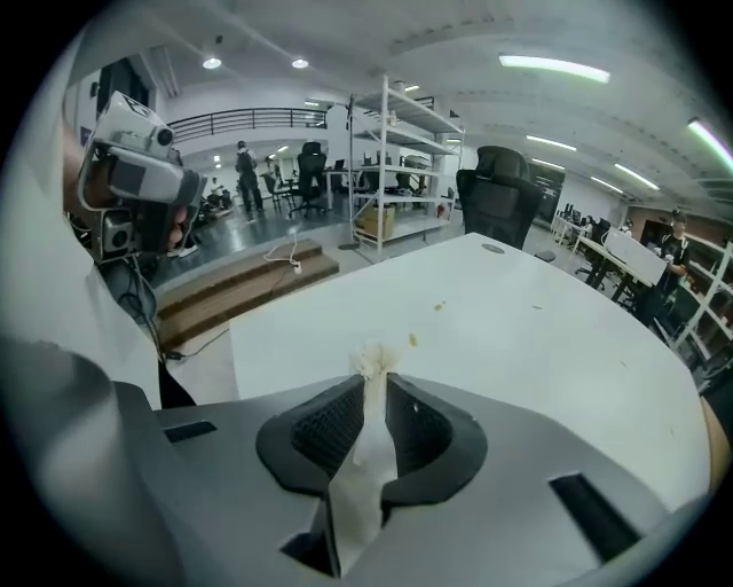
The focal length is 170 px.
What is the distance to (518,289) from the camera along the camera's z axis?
0.23 metres

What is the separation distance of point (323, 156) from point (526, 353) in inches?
127.34

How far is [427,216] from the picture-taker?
328.0cm

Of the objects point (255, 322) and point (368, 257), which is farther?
point (368, 257)

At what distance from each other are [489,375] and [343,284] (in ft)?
0.63

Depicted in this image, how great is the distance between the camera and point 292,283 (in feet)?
4.77

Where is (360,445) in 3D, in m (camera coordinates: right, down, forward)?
(-0.009, 0.097, 0.088)

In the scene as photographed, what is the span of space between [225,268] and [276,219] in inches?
63.04

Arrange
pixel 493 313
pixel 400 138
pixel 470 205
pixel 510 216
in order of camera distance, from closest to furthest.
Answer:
1. pixel 493 313
2. pixel 510 216
3. pixel 470 205
4. pixel 400 138

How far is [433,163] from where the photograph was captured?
108.94 inches

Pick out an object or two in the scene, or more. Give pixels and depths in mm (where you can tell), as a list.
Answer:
- crumpled white tissue [372,364]
- smooth white table [515,334]: 159 mm

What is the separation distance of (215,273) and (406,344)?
80.46 inches

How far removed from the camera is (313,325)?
0.17m

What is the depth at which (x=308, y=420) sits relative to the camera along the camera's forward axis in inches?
2.36

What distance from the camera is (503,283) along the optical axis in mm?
241

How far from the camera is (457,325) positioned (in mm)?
173

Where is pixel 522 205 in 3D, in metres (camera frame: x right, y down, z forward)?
(0.645, -0.375, 0.569)

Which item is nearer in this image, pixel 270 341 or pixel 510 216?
pixel 270 341
